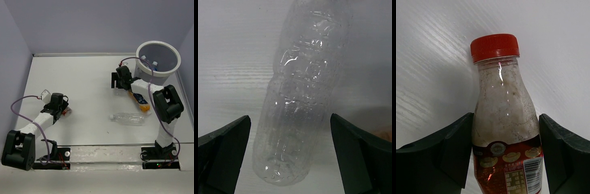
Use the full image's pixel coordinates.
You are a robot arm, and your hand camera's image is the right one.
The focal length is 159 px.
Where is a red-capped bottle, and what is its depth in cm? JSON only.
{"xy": [503, 109], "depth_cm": 12.0}
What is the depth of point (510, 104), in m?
0.12
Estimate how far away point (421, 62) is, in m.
0.14
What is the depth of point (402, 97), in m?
0.14
